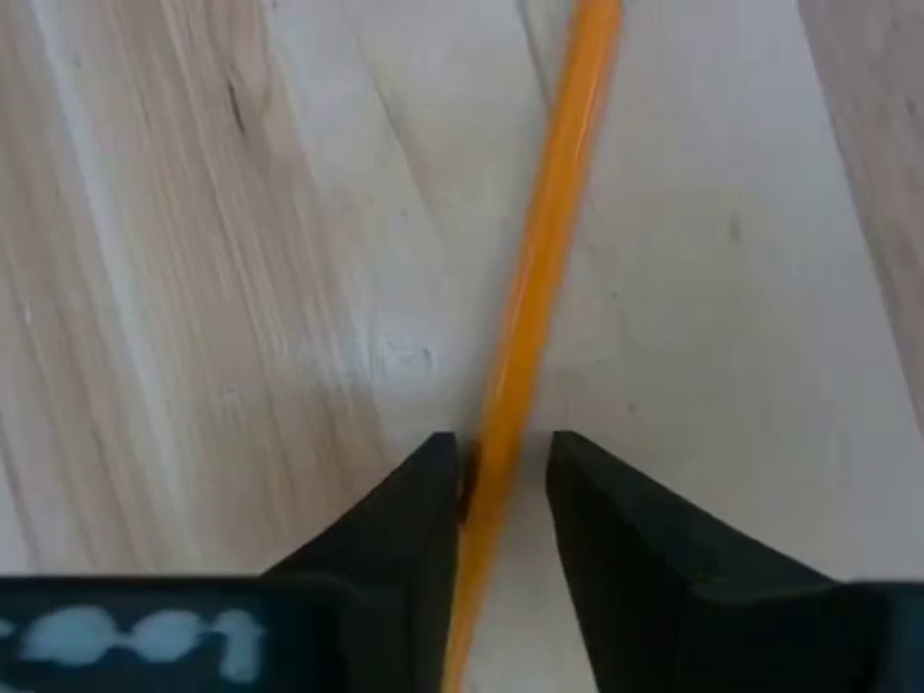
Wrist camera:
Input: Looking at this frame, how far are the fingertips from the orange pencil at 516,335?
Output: 2.8 centimetres.
